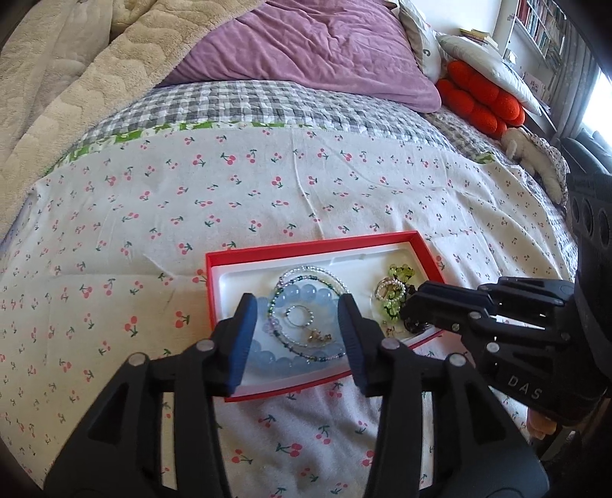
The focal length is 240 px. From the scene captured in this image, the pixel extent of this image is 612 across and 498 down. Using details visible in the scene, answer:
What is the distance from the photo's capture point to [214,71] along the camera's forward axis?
0.374m

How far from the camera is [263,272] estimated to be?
16.0 centimetres

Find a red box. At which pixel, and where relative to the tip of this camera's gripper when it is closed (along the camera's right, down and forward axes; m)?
(323, 245), offset (0.020, -0.032, 0.038)

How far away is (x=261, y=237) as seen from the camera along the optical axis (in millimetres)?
215

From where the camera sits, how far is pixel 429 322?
0.428 feet

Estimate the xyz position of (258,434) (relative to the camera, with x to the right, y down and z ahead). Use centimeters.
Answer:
(-2.6, 13.6, 12.3)

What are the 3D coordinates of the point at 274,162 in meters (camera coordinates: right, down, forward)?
(-0.026, -0.098, 0.281)

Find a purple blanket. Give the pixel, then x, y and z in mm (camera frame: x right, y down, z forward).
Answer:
[306, 42], at (25, -467, 407)

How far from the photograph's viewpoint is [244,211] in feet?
0.740

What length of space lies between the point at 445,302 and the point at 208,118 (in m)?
0.332

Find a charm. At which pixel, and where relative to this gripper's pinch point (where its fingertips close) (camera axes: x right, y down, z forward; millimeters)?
(317, 336), offset (14, 27, 13)

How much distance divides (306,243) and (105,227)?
0.201 meters

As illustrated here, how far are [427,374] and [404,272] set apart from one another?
0.132 meters

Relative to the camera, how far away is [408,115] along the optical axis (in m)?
0.444

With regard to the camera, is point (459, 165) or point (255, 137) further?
point (459, 165)

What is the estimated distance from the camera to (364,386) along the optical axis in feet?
0.210

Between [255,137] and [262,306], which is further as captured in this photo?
[255,137]

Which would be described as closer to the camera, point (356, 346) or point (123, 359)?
point (356, 346)

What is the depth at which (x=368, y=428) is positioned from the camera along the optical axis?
13.3 centimetres

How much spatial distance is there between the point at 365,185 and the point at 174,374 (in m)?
0.302

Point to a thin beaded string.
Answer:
(311, 277)

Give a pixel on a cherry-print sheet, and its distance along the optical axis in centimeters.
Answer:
(268,184), 27.0 centimeters

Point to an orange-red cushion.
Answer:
[481,97]
